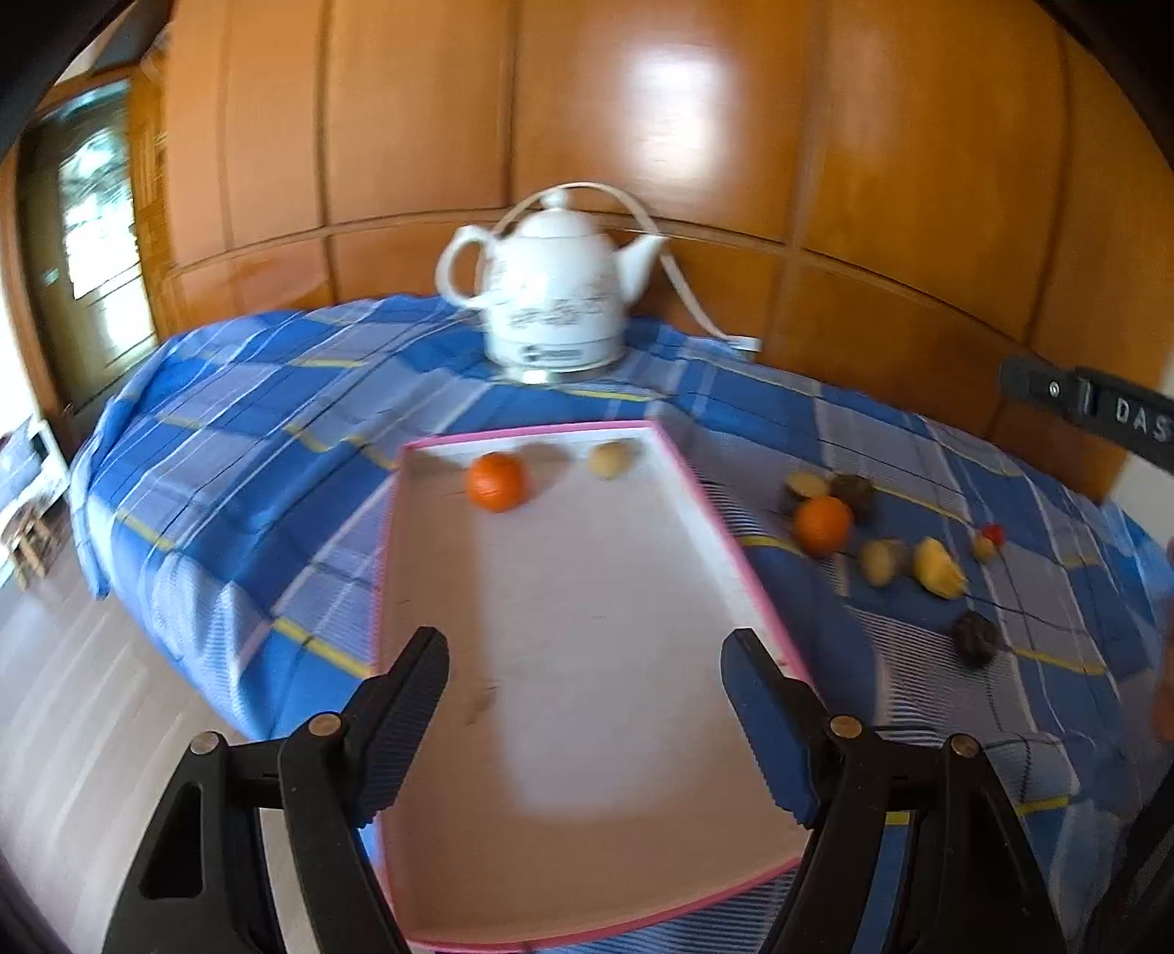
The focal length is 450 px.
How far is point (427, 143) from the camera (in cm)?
47.3
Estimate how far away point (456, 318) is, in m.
0.585
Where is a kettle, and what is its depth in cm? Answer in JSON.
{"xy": [551, 294], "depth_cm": 38.6}
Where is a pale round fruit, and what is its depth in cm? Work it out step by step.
Position in the image: (610, 459)
Edges: (588, 460), (635, 460)
Size in pixels = 635 - 588 = 47 px
Physical size ≈ 3.5 cm
Depth = focal length · physical size / size in pixels = 450 · 3.5 / 47 = 33.5 cm
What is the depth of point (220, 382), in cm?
47.7
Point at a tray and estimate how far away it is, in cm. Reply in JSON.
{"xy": [580, 588], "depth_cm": 25.2}
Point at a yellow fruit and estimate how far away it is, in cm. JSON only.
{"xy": [938, 566], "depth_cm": 25.3}
